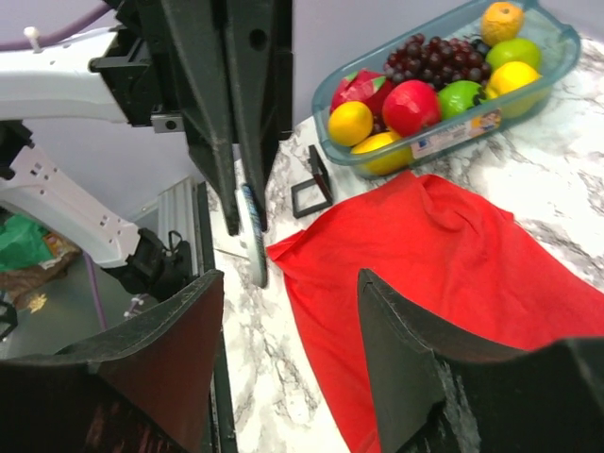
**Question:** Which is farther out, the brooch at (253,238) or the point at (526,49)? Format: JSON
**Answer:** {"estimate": "point at (526,49)"}

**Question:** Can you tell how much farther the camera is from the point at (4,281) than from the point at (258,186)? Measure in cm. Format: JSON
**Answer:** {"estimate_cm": 67.9}

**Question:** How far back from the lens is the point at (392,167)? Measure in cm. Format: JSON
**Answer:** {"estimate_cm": 56.4}

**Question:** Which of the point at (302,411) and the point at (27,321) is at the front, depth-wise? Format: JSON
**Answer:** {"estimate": "point at (302,411)"}

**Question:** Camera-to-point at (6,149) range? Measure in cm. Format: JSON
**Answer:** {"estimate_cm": 39.4}

